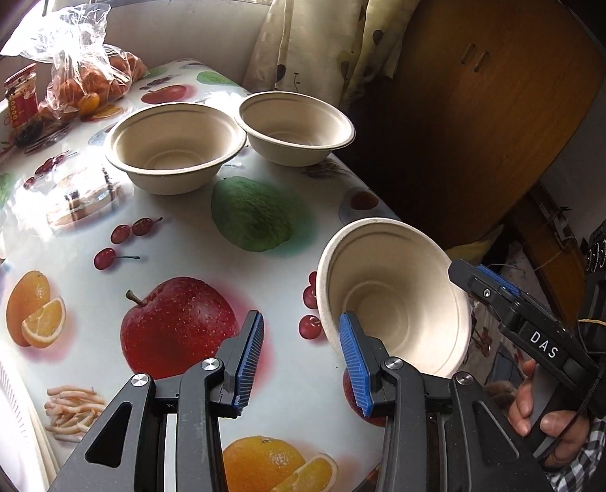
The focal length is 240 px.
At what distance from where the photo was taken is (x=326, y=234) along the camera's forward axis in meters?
0.22

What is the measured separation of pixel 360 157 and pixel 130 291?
3.180ft

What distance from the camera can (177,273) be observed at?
0.524 feet

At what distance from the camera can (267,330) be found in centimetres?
15.9

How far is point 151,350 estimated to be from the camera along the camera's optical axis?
123 millimetres

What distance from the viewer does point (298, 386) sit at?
0.14m

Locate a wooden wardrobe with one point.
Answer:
(498,109)

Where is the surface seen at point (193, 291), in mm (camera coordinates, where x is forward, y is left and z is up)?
(156, 77, -31)

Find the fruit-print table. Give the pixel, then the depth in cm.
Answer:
[191, 243], 17.7 cm

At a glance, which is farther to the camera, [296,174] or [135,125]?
[296,174]

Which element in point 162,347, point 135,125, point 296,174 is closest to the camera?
point 162,347

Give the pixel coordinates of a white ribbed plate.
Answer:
(5, 405)

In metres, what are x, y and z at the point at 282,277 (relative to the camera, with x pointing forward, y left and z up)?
(0.186, 0.016, -0.024)

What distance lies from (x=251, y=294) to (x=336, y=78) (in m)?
0.49

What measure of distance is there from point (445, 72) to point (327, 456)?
0.99 meters

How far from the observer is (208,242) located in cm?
18.3

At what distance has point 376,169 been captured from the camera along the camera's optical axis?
0.92m

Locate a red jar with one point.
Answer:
(21,97)

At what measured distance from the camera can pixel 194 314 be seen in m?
0.15

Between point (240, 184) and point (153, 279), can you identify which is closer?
point (153, 279)

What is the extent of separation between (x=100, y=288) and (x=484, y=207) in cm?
95.2
